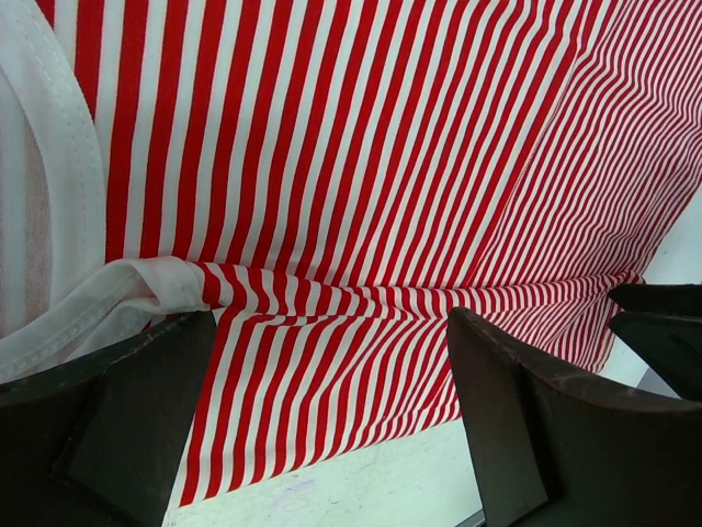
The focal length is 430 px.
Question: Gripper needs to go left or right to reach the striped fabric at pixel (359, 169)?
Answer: Pretty sure it's right.

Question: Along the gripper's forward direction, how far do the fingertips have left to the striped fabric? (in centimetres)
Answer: About 4.8 centimetres along the axis.

